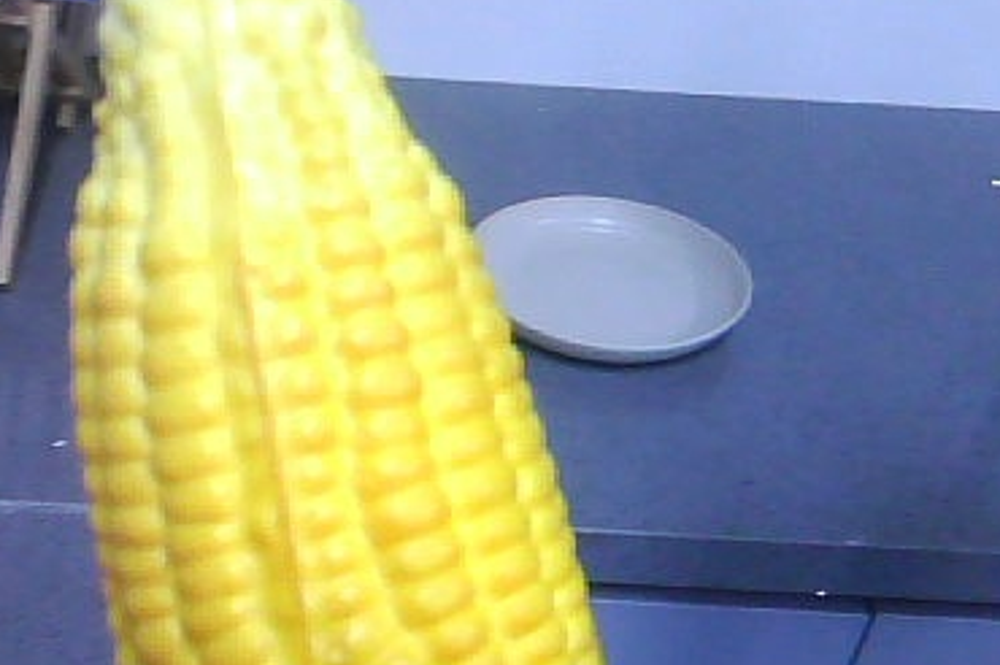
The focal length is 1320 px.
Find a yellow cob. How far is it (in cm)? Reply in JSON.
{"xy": [350, 593], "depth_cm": 10.7}
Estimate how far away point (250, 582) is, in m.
0.11
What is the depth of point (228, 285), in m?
0.11
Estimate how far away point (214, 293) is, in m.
0.11
